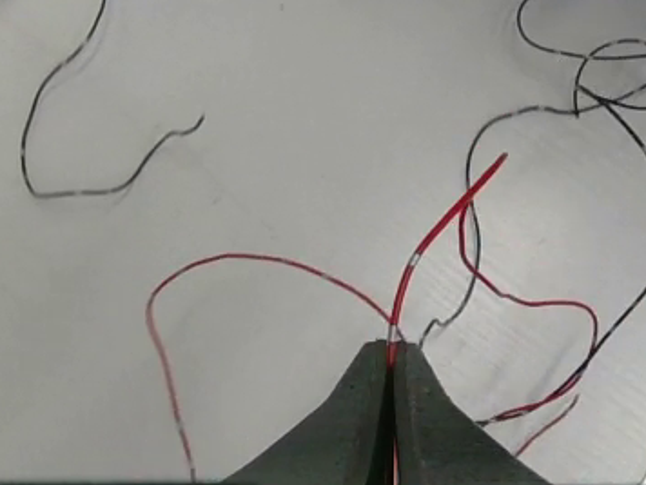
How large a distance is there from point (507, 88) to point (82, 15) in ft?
0.673

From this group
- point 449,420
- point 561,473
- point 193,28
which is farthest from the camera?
point 193,28

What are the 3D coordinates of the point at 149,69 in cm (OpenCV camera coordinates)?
(-8.3, -8.1, 34.6)

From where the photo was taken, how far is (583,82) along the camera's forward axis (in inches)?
12.84

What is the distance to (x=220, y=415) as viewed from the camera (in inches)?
12.19

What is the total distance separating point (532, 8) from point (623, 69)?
0.052 metres

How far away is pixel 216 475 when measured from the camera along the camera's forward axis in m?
0.304

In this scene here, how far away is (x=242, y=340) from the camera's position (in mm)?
316

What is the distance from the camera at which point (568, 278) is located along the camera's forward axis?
30.8cm

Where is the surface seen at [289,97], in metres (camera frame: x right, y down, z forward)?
(-0.017, -0.067, 0.337)

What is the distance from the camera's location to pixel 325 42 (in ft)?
1.119

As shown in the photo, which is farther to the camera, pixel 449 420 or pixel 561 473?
pixel 561 473

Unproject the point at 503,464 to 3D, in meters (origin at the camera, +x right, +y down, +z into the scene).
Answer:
(0.021, 0.026, 0.080)

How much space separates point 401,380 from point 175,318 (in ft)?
0.722

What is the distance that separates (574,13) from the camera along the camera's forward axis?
33.3cm

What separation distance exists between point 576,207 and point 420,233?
0.072 m

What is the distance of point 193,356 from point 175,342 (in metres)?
0.010

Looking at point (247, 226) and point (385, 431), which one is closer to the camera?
point (385, 431)

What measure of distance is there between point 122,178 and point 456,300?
162 mm

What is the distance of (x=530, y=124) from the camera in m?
0.324

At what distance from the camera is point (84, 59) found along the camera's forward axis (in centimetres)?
35.0

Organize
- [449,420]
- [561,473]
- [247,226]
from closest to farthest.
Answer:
[449,420]
[561,473]
[247,226]
